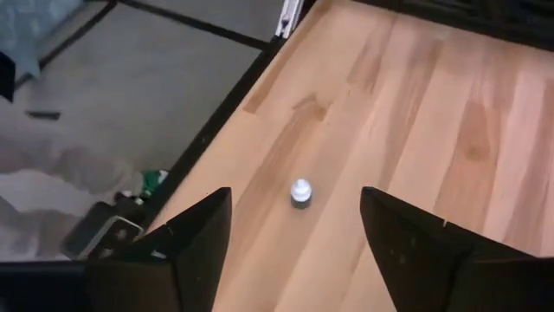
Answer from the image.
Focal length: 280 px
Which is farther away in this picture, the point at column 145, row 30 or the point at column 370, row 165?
the point at column 145, row 30
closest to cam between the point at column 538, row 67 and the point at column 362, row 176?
the point at column 362, row 176
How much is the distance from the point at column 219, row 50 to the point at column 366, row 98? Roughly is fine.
about 142 cm
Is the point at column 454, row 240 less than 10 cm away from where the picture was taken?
yes
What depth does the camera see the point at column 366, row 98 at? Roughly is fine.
about 33 cm
